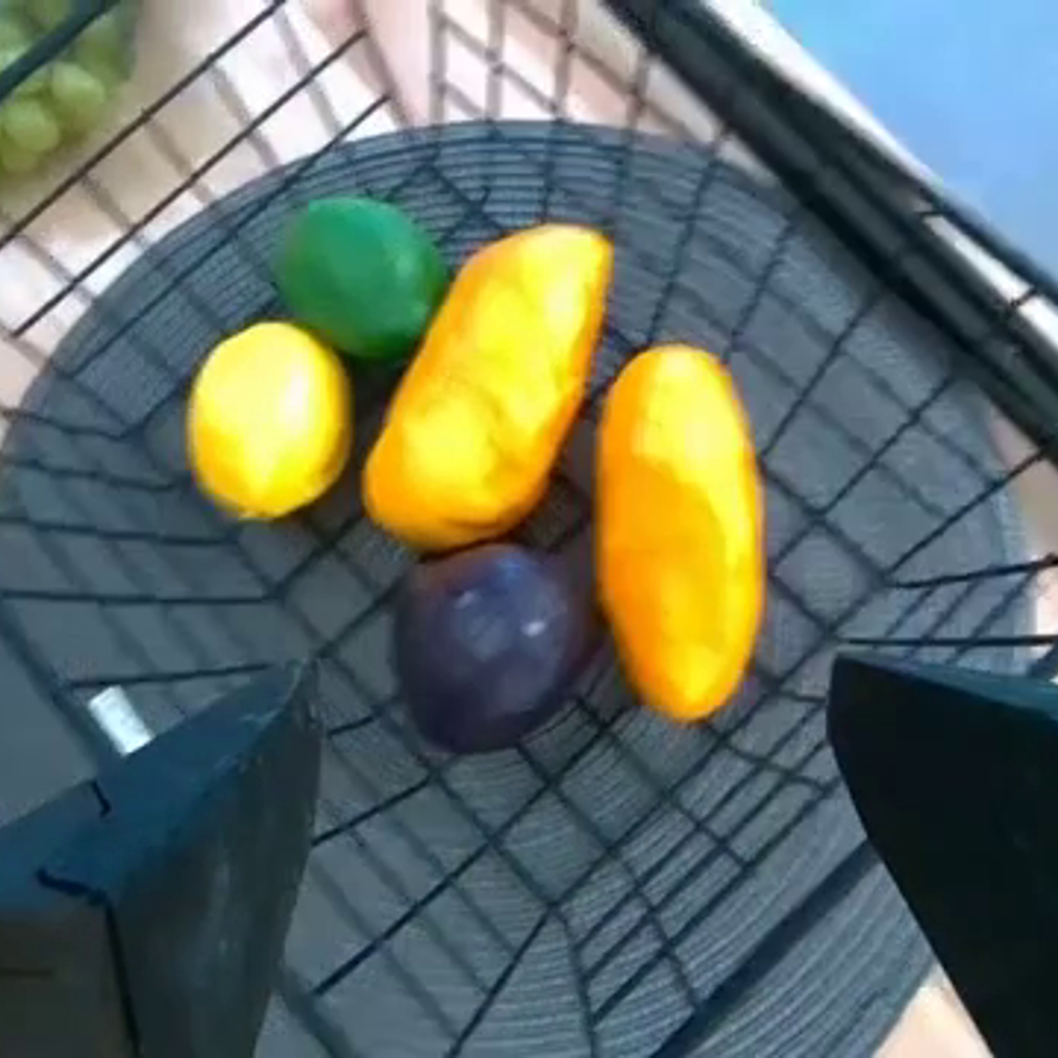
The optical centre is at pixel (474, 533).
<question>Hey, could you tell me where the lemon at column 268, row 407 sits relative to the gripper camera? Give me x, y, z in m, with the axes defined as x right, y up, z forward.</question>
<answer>(-0.071, 0.040, 0.304)</answer>
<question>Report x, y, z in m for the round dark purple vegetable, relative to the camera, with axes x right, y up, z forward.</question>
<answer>(0.001, -0.023, 0.267)</answer>
